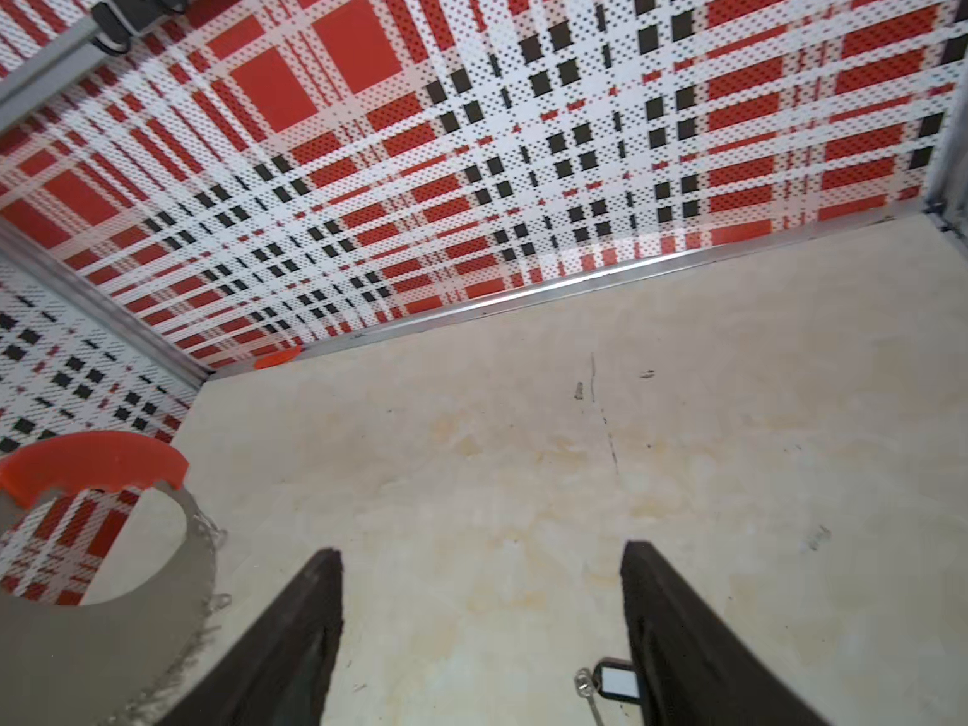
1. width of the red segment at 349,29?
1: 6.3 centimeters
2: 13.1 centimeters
1: 6.3 centimeters
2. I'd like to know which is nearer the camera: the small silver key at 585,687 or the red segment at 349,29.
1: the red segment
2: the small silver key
2: the small silver key
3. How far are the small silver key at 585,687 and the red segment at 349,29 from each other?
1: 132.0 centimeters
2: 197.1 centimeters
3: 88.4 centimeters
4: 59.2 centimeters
4: 59.2 centimeters
